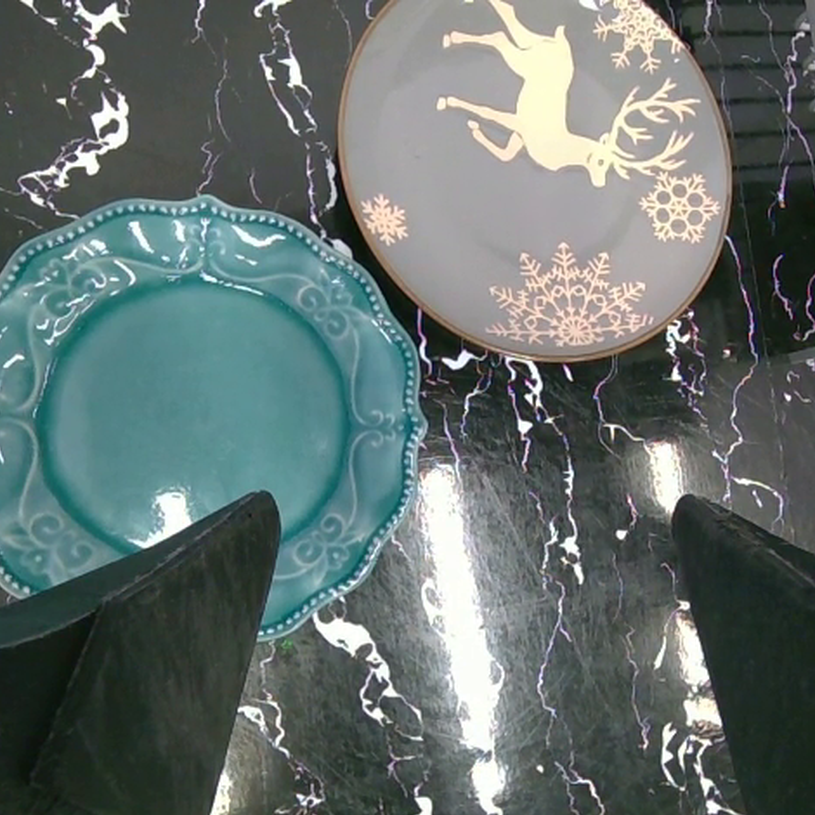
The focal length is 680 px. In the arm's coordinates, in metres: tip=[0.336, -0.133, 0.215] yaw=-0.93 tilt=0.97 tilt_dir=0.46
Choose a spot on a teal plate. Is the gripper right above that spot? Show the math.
Teal plate: at (165, 359)
Where the gripper would land: (382, 491)
Gap right in the image ≈ -0.102 m
Gap up in the image ≈ 0.060 m
Image right, in the arm's axes = (cos(yaw), sin(yaw)) = (cos(-0.93), sin(-0.93)) = (0.598, -0.802)
Image up, in the arm's axes = (-sin(yaw), cos(yaw)) = (0.802, 0.598)
Move = gap right × image right + gap up × image up = -0.102 × (0.598, -0.802) + 0.060 × (0.802, 0.598) = (-0.013, 0.118) m
Goal = tip + move = (0.336, -0.133) + (-0.013, 0.118) = (0.323, -0.015) m
Distance to move = √((-0.013)² + 0.118²) = 0.119 m
Lined up (within 0.02 m)? 0.119 ≥ 0.02, so no
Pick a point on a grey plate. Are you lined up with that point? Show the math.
Grey plate: at (534, 155)
Where the gripper would land: (382, 491)
Gap right in the image ≈ 0.076 m
Gap up in the image ≈ 0.178 m
Image right, in the arm's axes = (cos(yaw), sin(yaw)) = (cos(-0.93), sin(-0.93)) = (0.598, -0.802)
Image up, in the arm's axes = (-sin(yaw), cos(yaw)) = (0.802, 0.598)
Move = gap right × image right + gap up × image up = 0.076 × (0.598, -0.802) + 0.178 × (0.802, 0.598) = (0.188, 0.045) m
Goal = tip + move = (0.336, -0.133) + (0.188, 0.045) = (0.524, -0.088) m
Distance to move = √(0.188² + 0.045²) = 0.193 m
Lined up (within 0.02 m)? 0.193 ≥ 0.02, so no
